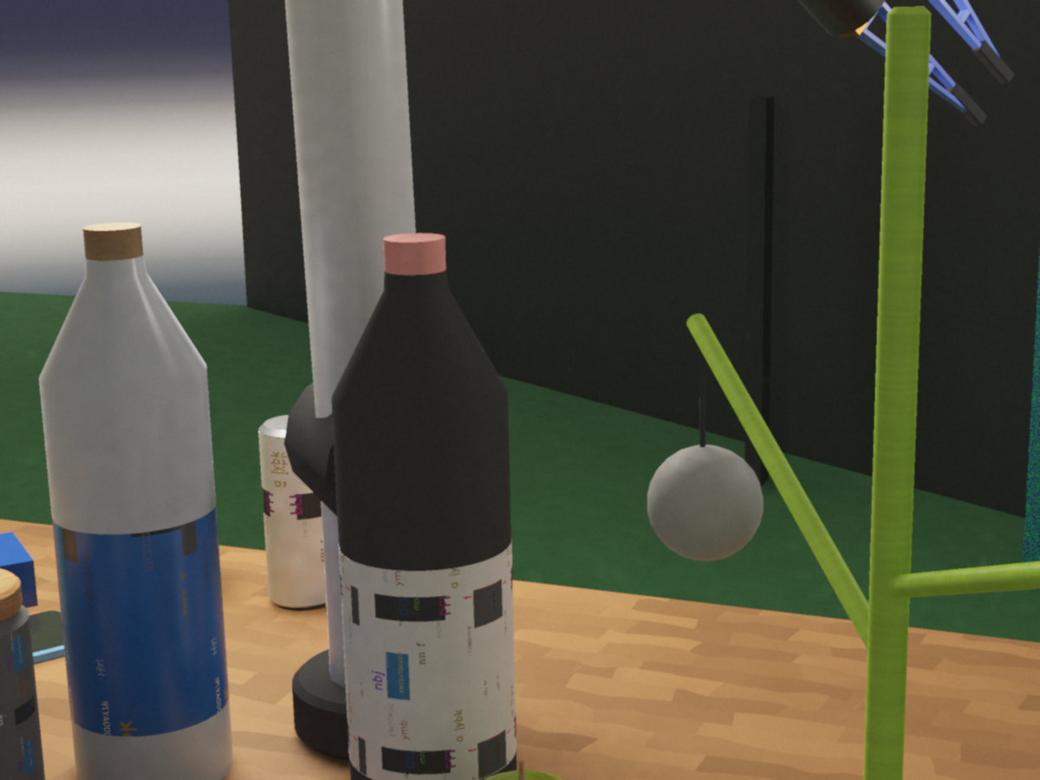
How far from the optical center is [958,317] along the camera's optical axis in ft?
11.571

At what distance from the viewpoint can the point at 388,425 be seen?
77.2 centimetres

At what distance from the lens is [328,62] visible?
856mm

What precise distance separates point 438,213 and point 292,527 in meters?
3.915

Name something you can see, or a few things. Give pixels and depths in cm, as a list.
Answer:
- ball (705, 503): 65.4 cm

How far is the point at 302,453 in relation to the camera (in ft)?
3.040

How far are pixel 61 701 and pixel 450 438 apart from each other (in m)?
0.395

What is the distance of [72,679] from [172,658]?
61 mm

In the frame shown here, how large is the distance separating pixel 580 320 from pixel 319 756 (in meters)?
3.641

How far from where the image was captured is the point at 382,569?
0.791 meters

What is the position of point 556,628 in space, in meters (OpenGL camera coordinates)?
(0.025, -0.165, -1.121)

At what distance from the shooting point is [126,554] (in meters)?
0.854

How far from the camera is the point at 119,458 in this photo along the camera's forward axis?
2.763 ft

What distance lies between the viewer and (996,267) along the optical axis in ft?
11.247

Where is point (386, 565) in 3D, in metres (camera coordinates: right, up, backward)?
(-0.065, -0.085, -0.790)

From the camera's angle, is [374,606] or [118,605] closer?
[374,606]

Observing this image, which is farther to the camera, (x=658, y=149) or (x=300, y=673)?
(x=658, y=149)
